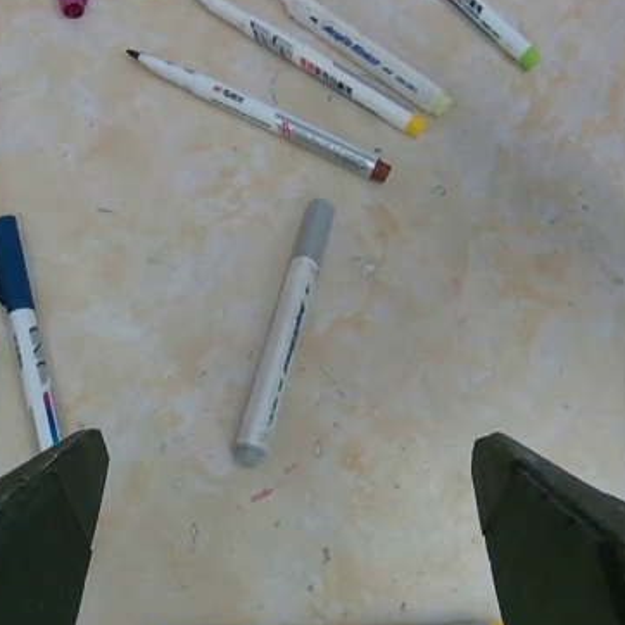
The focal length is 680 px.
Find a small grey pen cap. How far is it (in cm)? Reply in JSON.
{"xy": [315, 230], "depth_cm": 30.3}
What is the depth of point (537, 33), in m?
0.363
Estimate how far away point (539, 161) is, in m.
0.341
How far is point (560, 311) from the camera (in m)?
0.320
